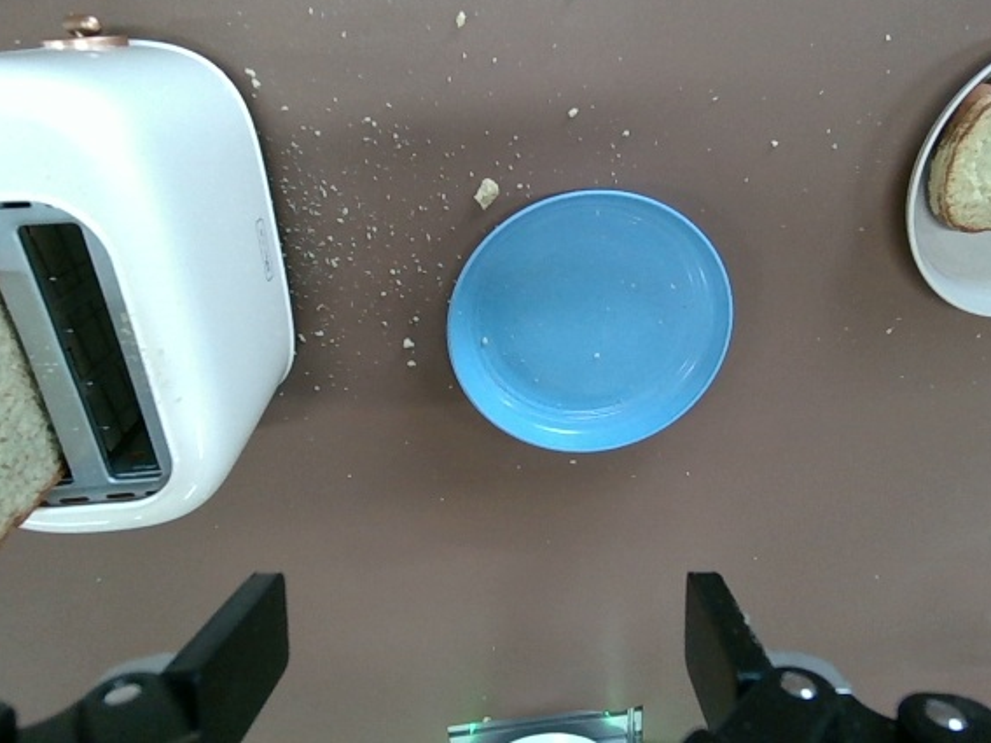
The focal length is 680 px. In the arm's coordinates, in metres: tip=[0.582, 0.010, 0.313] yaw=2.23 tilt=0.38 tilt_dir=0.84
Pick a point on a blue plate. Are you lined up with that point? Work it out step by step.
Blue plate: pixel (589, 310)
Going straight down, the gripper lands at: (478, 213)
Error right in the image ≈ 0.075 m
Error up in the image ≈ -0.072 m
Image right, in the arm's axes = (cos(yaw), sin(yaw)) = (cos(2.23), sin(2.23)) = (-0.612, 0.790)
Image up, in the arm's axes = (-sin(yaw), cos(yaw)) = (-0.790, -0.612)
Move = error right * image right + error up * image up = 0.075 * (-0.612, 0.790) + (-0.072) * (-0.790, -0.612) = (0.011, 0.103) m
New position = tip + move = (0.582, 0.010) + (0.011, 0.103) = (0.593, 0.113) m
Length of the move = sqrt(0.011^2 + 0.103^2) = 0.104 m
Lined up (within 0.02 m)? 0.104 >= 0.02, so no
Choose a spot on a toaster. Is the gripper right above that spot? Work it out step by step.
Toaster: pixel (119, 208)
Going straight down, the gripper lands at: (478, 213)
Error right in the image ≈ -0.145 m
Error up in the image ≈ 0.055 m
Image right, in the arm's axes = (cos(yaw), sin(yaw)) = (cos(2.23), sin(2.23)) = (-0.612, 0.790)
Image up, in the arm's axes = (-sin(yaw), cos(yaw)) = (-0.790, -0.612)
Move = error right * image right + error up * image up = -0.145 * (-0.612, 0.790) + 0.055 * (-0.790, -0.612) = (0.045, -0.148) m
New position = tip + move = (0.582, 0.010) + (0.045, -0.148) = (0.627, -0.138) m
Length of the move = sqrt(0.045^2 + (-0.148)^2) = 0.155 m
Lined up (within 0.02 m)? 0.155 >= 0.02, so no
